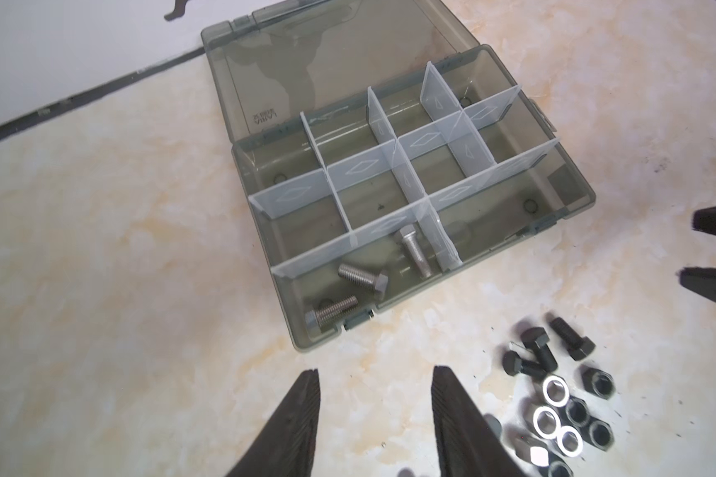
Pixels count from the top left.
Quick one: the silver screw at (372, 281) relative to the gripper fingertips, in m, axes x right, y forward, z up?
(0.001, 0.168, 0.004)

